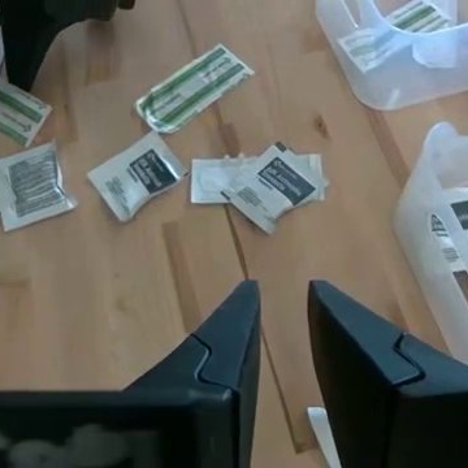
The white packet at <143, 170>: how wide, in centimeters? 5.5 centimetres.
